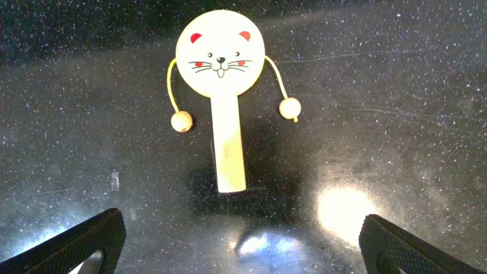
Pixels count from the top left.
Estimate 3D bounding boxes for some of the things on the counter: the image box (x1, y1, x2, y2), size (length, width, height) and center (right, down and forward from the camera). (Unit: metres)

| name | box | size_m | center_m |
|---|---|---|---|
| wooden rattle drum toy | [167, 10, 301, 193] | [0.085, 0.065, 0.019] | [-0.008, -0.020, 0.138] |

